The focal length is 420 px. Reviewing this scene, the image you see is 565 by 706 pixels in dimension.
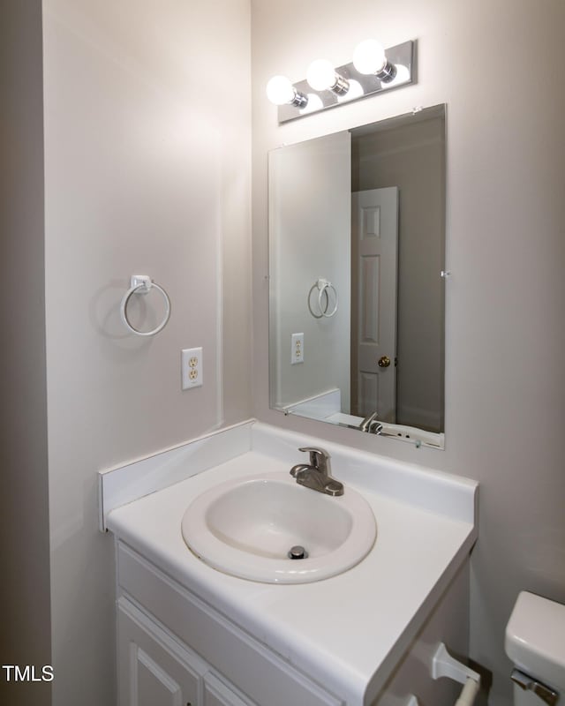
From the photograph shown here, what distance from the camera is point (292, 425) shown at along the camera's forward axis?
4.53ft

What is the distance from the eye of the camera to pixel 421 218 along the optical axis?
108 centimetres

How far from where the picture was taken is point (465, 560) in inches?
39.6

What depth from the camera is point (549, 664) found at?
0.76m

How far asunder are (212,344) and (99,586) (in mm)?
710

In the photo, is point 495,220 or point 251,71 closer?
point 495,220

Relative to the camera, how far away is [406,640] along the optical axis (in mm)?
705

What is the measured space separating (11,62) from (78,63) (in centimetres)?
21

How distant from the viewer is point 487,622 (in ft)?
3.36

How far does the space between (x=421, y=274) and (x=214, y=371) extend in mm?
676

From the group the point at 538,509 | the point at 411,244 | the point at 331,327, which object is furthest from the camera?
the point at 331,327

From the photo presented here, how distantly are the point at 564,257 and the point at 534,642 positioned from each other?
754 millimetres

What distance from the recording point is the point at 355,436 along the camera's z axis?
1224mm

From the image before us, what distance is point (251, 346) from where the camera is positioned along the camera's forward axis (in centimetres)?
147

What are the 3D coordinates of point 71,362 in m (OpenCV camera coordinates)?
(-0.49, 0.02, 0.98)

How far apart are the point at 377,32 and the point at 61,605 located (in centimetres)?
163

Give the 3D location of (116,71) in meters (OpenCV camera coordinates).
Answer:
(-0.40, -0.68, 1.02)

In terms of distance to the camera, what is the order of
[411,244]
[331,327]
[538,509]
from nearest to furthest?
[538,509] < [411,244] < [331,327]

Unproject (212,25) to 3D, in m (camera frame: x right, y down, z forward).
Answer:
(-0.21, -0.97, 1.25)

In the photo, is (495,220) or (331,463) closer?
(495,220)

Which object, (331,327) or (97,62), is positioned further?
(331,327)

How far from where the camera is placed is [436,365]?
107cm

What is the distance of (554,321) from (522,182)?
0.31 meters
